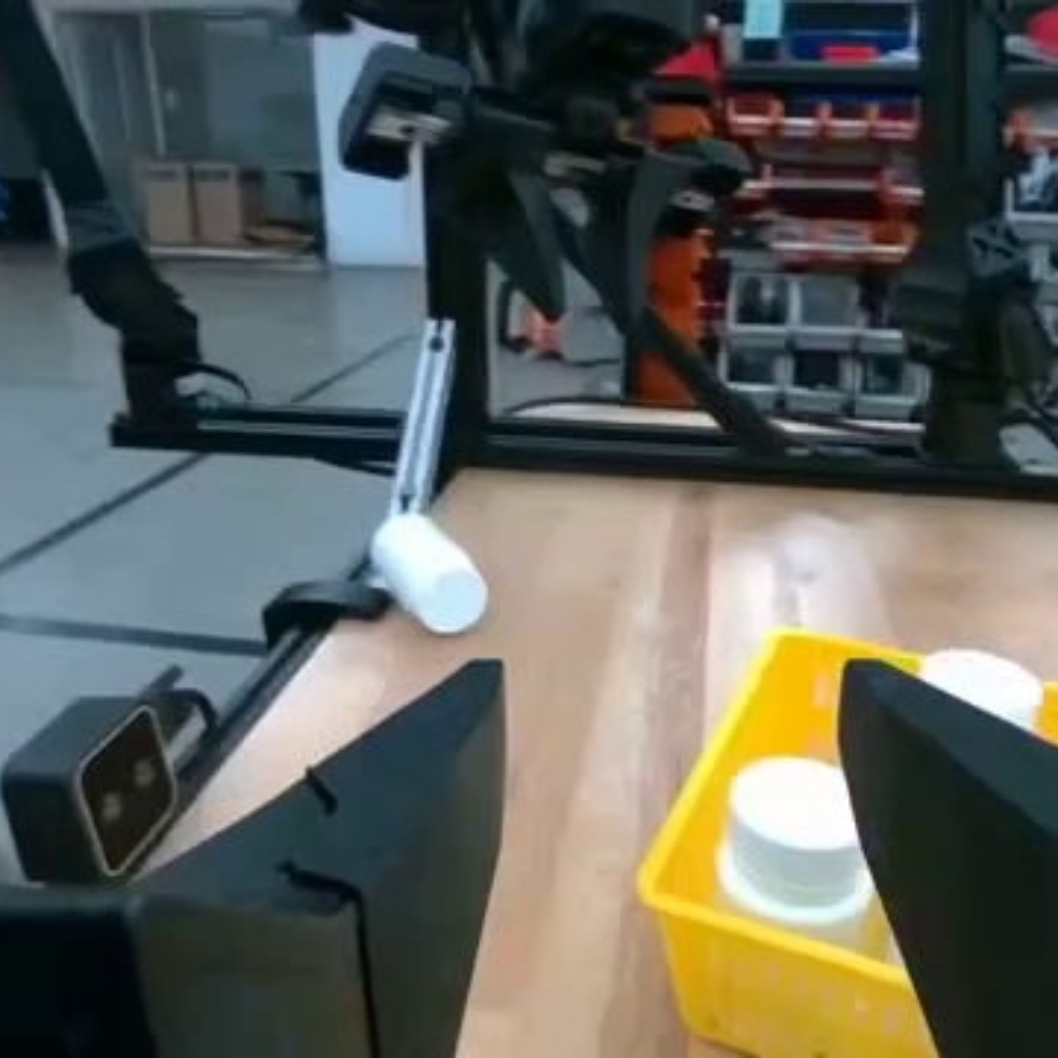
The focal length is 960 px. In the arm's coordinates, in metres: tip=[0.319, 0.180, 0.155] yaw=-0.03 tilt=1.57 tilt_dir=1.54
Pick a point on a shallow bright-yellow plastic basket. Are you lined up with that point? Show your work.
Shallow bright-yellow plastic basket: pixel (792, 997)
Spot straight below the gripper: below the image
Error right in the image ≈ 0.038 m
Error up in the image ≈ 0.077 m
Image right, in the arm's axes = (cos(yaw), sin(yaw)) = (cos(-0.03), sin(-0.03)) = (1.000, -0.030)
Image up, in the arm's axes = (-sin(yaw), cos(yaw)) = (0.030, 1.000)
Move = error right × image right + error up × image up = 0.038 × (1.000, -0.030) + 0.077 × (0.030, 1.000) = (0.040, 0.076) m
New position = tip + move = (0.319, 0.180) + (0.040, 0.076) = (0.359, 0.256) m
Length of the move = √(0.040² + 0.076²) = 0.086 m
Lined up (within 0.02 m)? 0.086 ≥ 0.02, so no
